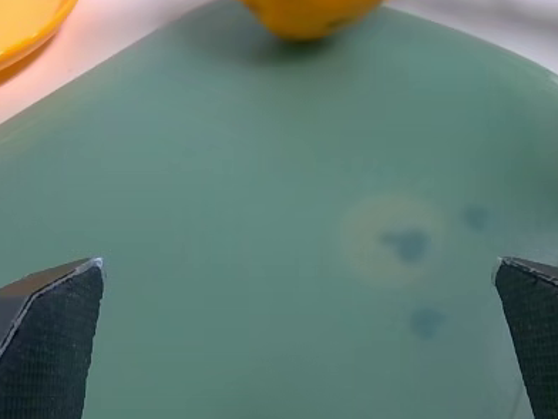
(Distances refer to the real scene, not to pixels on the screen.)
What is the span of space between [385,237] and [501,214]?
49 millimetres

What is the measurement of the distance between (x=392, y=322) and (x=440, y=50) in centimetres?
17.5

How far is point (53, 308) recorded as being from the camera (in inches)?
3.13

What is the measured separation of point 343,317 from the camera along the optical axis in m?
0.17

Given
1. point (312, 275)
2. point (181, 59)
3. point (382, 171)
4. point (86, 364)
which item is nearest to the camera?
point (86, 364)

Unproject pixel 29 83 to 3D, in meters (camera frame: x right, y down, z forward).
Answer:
(-0.113, -0.057, 0.249)

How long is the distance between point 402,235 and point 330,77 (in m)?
0.10

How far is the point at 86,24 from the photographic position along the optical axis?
0.951 feet

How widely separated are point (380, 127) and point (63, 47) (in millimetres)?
159

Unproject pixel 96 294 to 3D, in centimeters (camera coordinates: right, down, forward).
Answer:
(-3.2, 1.5, 9.8)

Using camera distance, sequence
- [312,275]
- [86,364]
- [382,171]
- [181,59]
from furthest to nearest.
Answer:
[181,59] > [382,171] > [312,275] > [86,364]

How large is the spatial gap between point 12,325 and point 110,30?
0.25 metres

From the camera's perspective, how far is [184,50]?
0.904 feet

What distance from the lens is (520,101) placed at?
0.882ft

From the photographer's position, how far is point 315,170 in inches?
8.67

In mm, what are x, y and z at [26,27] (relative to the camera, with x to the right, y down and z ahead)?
(-125, -90, 274)

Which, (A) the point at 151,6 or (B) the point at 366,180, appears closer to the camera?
(B) the point at 366,180

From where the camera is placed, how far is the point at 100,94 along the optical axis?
24.4cm

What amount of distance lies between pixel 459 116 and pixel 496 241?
0.07 m

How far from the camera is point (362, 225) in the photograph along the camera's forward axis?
0.20 m

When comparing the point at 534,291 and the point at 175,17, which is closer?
the point at 534,291

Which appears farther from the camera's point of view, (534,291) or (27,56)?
(27,56)

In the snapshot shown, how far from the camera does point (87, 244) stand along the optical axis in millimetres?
183
